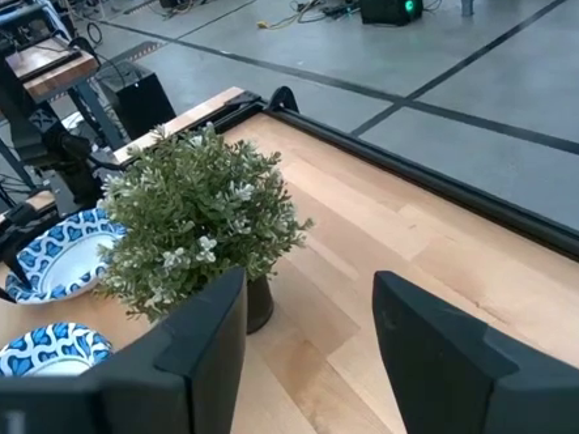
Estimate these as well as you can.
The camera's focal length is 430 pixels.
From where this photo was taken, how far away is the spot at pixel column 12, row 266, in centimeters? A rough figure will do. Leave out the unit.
58
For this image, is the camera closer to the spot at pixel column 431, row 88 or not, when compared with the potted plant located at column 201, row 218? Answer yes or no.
No
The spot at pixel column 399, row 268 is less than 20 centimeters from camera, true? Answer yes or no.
No
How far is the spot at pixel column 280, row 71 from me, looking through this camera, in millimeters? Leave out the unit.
3088
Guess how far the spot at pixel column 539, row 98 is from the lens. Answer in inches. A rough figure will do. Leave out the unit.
79
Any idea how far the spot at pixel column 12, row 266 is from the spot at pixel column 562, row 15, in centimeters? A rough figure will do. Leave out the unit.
311
